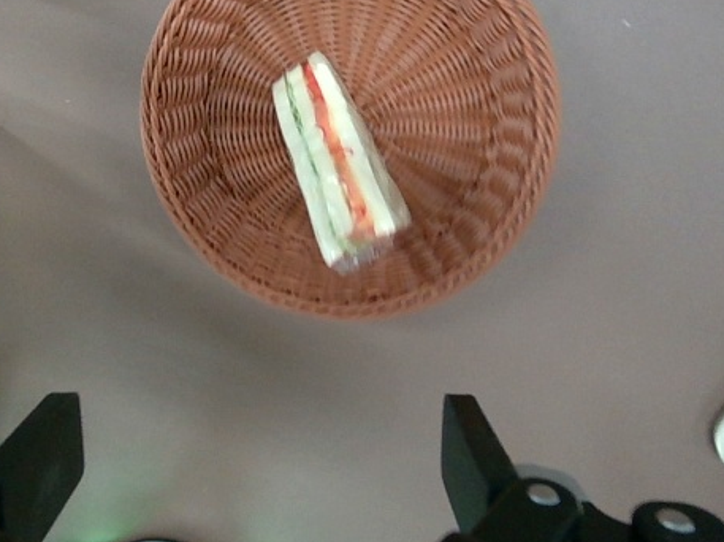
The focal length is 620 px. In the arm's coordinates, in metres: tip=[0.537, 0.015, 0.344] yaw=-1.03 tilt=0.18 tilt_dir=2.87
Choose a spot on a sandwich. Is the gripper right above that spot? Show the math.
Sandwich: pixel (339, 160)
Going straight down, the gripper lands at: (341, 180)
Gap right in the image ≈ -0.002 m
Gap up in the image ≈ 0.010 m
Image right, in the arm's axes = (cos(yaw), sin(yaw)) = (cos(-1.03), sin(-1.03)) = (0.515, -0.857)
Image up, in the arm's axes = (-sin(yaw), cos(yaw)) = (0.857, 0.515)
Move = gap right × image right + gap up × image up = -0.002 × (0.515, -0.857) + 0.010 × (0.857, 0.515) = (0.008, 0.007) m
New position = tip + move = (0.537, 0.015) + (0.008, 0.007) = (0.545, 0.022) m
Distance to move = √(0.008² + 0.007²) = 0.011 m
Lined up (within 0.02 m)? 0.011 < 0.02, so yes
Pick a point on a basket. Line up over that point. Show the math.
Basket: pixel (200, 40)
Going straight down, the gripper lands at: (341, 180)
Gap right in the image ≈ -0.109 m
Gap up in the image ≈ 0.086 m
Image right, in the arm's axes = (cos(yaw), sin(yaw)) = (cos(-1.03), sin(-1.03)) = (0.515, -0.857)
Image up, in the arm's axes = (-sin(yaw), cos(yaw)) = (0.857, 0.515)
Move = gap right × image right + gap up × image up = -0.109 × (0.515, -0.857) + 0.086 × (0.857, 0.515) = (0.018, 0.138) m
New position = tip + move = (0.537, 0.015) + (0.018, 0.138) = (0.555, 0.153) m
Distance to move = √(0.018² + 0.138²) = 0.139 m
Already lined up (within 0.02 m)? 0.139 ≥ 0.02, so no
